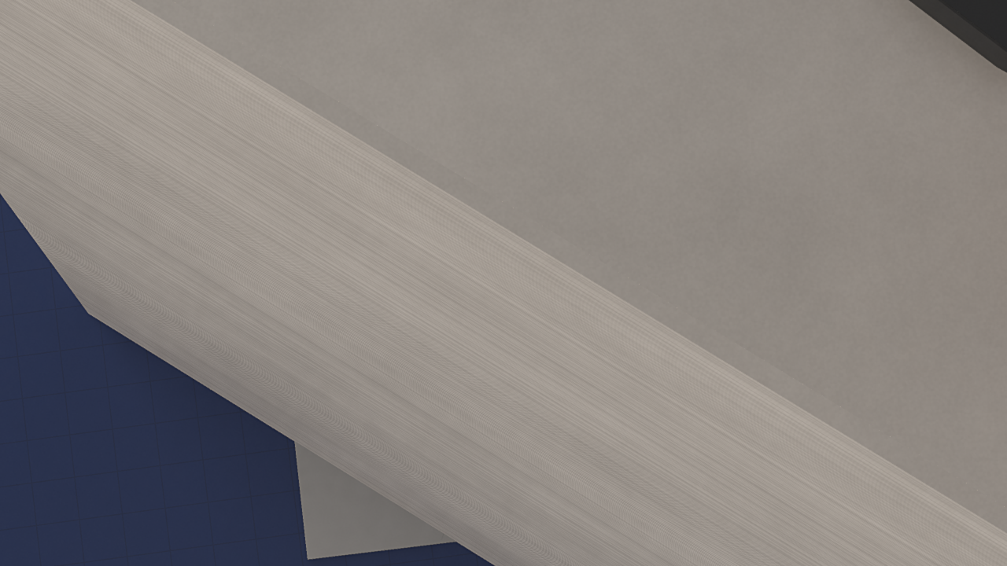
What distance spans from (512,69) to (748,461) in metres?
0.121

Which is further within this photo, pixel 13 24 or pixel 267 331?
pixel 267 331

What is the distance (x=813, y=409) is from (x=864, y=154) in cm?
4.9

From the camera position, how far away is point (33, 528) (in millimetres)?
1284

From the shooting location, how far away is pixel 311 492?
1285mm

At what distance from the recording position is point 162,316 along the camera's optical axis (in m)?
1.136

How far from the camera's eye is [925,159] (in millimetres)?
609

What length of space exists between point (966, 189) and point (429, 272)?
0.142 meters

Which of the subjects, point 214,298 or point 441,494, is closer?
point 214,298

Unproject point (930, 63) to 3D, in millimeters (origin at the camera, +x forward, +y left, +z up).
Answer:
(613, -79, 41)

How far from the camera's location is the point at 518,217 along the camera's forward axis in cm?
60.8

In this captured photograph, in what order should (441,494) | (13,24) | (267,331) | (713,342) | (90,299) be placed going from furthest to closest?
(90,299), (441,494), (267,331), (13,24), (713,342)

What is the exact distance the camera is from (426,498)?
1188 millimetres

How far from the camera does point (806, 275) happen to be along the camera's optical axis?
606 millimetres

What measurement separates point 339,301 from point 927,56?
10.09 inches

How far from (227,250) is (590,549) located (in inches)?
8.18

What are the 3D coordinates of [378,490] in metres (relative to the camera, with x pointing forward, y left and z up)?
(1.275, 0.048, -0.081)

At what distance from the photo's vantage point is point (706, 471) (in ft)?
2.424

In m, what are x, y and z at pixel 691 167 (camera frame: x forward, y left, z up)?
(0.609, -0.035, 0.021)

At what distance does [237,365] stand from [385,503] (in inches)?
6.27

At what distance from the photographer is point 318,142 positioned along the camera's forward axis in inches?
25.16

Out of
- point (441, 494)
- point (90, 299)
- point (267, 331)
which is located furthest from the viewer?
point (90, 299)

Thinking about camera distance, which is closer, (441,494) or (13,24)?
(13,24)
